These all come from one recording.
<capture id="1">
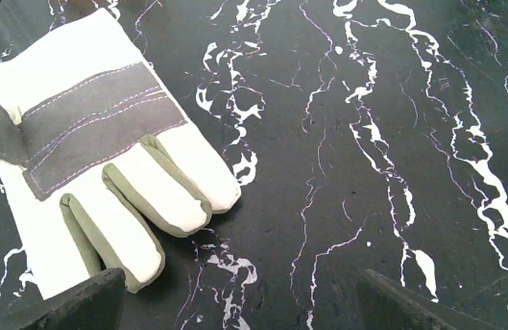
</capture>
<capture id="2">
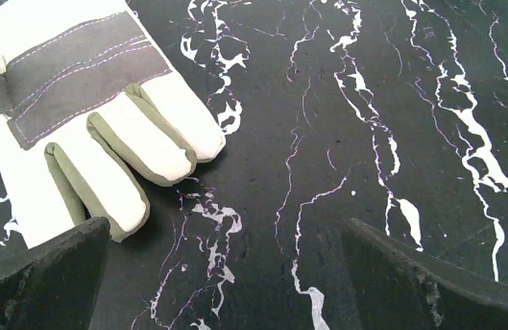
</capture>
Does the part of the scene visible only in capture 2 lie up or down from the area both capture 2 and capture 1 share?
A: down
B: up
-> A
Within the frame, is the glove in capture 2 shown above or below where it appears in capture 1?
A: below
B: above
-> B
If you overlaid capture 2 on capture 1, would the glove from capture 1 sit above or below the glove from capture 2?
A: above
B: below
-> B
